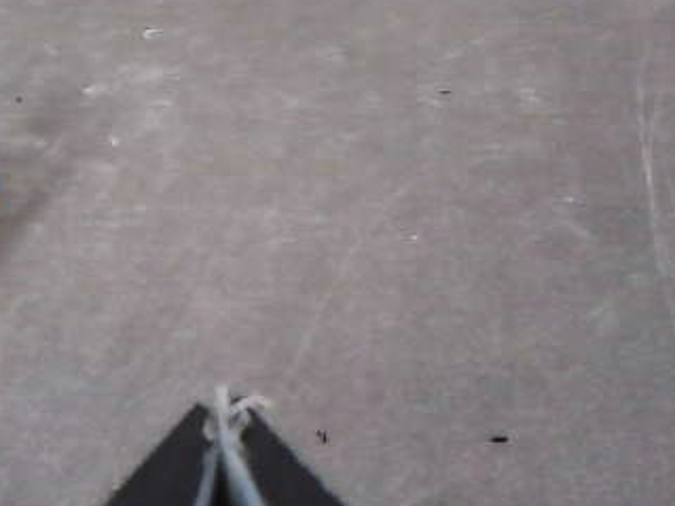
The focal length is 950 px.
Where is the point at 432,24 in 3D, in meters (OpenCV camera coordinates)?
(0.056, -0.135, 0.571)

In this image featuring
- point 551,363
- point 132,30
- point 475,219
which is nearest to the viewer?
point 551,363

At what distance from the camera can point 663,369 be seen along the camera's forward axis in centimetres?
32.0

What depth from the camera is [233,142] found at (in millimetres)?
451

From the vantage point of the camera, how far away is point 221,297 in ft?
1.148

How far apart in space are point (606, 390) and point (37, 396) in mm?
182

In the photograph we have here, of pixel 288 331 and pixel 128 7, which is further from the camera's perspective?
pixel 128 7

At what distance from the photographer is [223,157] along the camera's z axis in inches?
17.28

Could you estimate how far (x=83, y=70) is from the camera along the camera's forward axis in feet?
1.715

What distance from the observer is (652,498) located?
27.7 cm

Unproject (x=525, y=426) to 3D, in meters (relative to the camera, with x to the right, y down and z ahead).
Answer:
(0.056, 0.053, 0.298)

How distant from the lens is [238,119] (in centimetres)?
47.3

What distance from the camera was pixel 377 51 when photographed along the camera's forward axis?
0.539m

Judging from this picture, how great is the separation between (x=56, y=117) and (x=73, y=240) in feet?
0.390

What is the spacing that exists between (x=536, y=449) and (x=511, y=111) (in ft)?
0.738

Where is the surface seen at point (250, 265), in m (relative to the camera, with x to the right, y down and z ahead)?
(-0.033, 0.005, 0.367)

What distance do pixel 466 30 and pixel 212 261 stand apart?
10.31 inches

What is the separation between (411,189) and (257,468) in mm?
314

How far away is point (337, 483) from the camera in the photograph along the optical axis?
0.912 ft

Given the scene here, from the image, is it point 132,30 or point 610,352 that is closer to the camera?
point 610,352

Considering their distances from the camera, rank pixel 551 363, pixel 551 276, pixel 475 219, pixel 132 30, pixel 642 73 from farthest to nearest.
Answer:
pixel 132 30 > pixel 642 73 > pixel 475 219 > pixel 551 276 > pixel 551 363

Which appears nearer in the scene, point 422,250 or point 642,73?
point 422,250

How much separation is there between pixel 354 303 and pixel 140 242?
0.095 m
